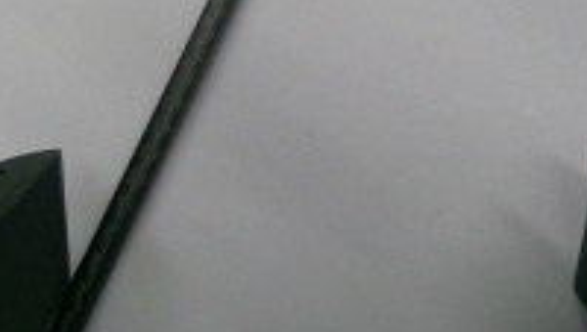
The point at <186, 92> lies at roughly 117 mm from the camera.
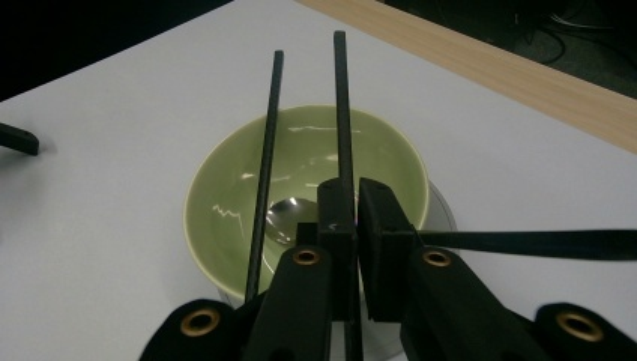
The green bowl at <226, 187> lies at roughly 194 mm from the camera.
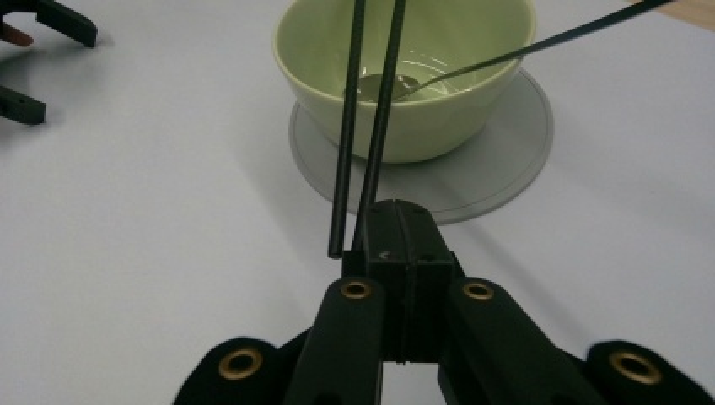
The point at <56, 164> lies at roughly 243 mm from the camera.
